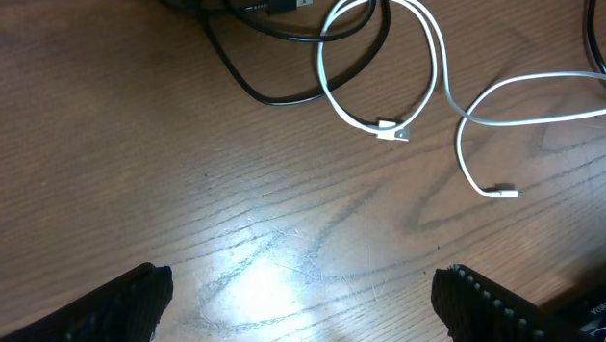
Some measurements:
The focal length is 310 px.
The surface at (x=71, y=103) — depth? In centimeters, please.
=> Estimated at 19.8cm.
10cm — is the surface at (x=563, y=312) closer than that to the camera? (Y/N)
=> N
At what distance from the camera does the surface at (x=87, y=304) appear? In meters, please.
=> 0.066m, roughly.
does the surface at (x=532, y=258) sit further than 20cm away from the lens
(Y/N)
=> Y
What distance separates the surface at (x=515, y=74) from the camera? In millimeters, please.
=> I'd estimate 269mm.
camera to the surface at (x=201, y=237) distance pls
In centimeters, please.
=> That's 22.8cm.
